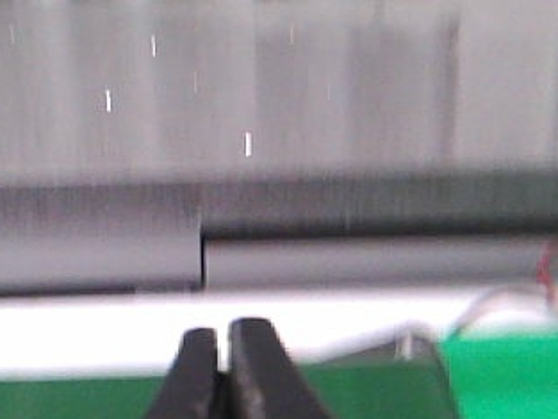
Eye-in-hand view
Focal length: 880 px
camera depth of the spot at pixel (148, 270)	626 mm
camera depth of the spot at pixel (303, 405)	91 mm
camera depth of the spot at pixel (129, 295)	632 mm
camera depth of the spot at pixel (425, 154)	607 mm
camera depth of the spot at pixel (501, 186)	592 mm
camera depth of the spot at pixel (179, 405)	90 mm
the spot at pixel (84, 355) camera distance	561 mm
